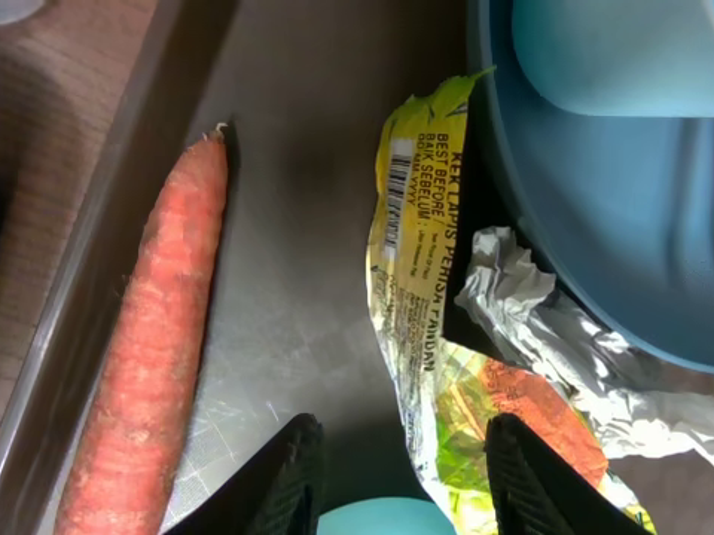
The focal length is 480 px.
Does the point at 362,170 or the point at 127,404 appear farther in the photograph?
the point at 362,170

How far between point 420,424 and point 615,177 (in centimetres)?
11.8

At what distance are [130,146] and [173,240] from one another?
33 millimetres

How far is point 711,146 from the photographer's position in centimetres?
17.0

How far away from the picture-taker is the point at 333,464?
0.564 ft

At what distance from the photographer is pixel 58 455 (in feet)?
0.505

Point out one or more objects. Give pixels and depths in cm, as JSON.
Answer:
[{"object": "wrapper", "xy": [420, 254], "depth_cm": 11.6}, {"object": "carrot", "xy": [159, 342], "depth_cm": 13.2}]

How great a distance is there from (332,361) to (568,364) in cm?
7.6

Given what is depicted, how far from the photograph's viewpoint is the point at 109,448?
0.432 feet

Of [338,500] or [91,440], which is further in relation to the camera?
[338,500]

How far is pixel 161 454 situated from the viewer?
0.137 metres

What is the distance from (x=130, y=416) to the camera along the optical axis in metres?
0.131

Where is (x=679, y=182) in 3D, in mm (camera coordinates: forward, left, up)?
(171, -122, 32)

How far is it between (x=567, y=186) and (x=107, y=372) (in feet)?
0.506

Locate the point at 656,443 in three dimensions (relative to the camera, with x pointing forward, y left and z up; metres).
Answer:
(0.128, -0.084, -0.050)

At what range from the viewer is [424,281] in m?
0.114

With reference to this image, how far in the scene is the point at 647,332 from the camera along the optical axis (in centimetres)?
13.4
